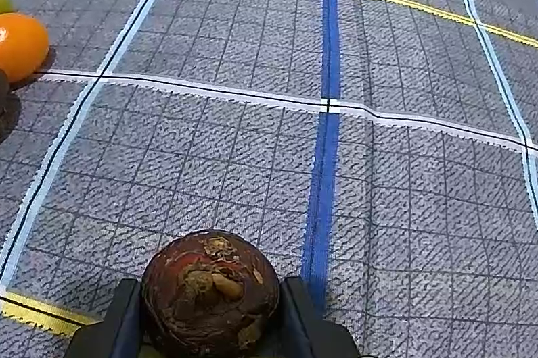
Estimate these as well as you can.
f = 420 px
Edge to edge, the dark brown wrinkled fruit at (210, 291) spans 3.6 centimetres.
